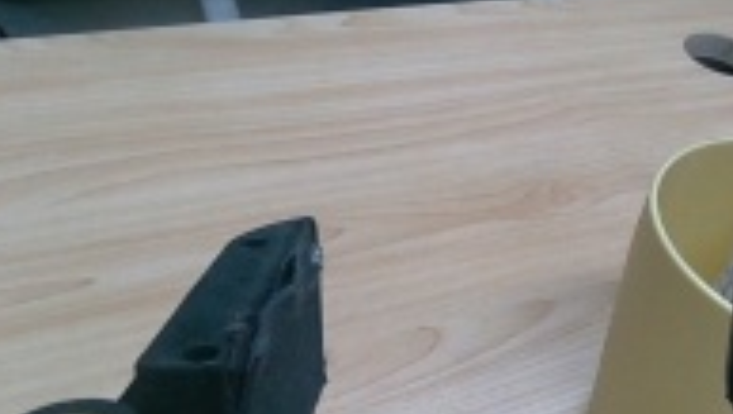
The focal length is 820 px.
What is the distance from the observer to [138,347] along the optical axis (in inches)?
11.52

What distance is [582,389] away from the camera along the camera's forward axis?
292 millimetres

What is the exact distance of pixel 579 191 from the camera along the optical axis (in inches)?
14.82

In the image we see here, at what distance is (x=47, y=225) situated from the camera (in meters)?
0.333

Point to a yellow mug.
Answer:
[715, 351]

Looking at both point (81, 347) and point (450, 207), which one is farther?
point (450, 207)

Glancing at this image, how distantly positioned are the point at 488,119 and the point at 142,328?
0.201m

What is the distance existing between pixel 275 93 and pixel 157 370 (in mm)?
349

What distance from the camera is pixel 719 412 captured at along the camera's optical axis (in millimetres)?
210

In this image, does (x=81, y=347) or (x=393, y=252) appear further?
(x=393, y=252)

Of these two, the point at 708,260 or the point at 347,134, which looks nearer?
the point at 708,260

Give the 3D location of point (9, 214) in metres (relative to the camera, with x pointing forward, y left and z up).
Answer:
(0.337, 0.139, -0.003)

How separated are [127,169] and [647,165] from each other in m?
0.242

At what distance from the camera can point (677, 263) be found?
200mm

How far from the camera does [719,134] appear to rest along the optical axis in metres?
0.422

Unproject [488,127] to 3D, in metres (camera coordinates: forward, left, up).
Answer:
(0.407, -0.061, 0.039)

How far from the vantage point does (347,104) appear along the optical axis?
411mm

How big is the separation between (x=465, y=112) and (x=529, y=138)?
0.119ft
